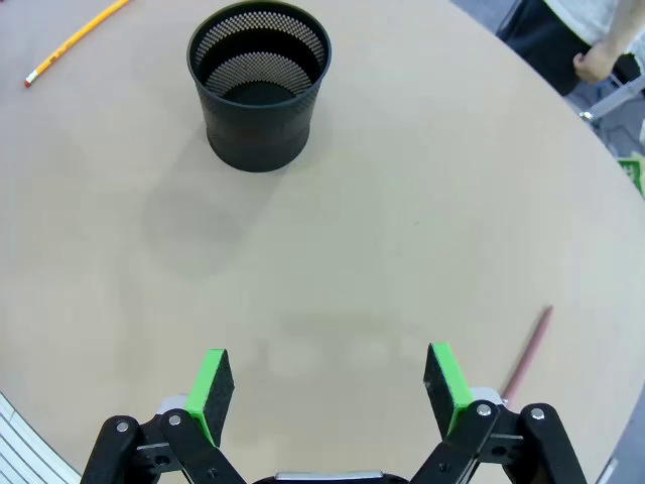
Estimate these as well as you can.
Relative to the camera, the pen holder at (261, 96) sits at a depth of 0.28 m.
The distance from the camera to the spot at pixel (506, 459) comes out to 0.09 m.
The camera sees the reddish-brown pen at (526, 355) at a depth of 0.29 m.
The spot at pixel (434, 146) appears at a camera distance of 0.30 m.
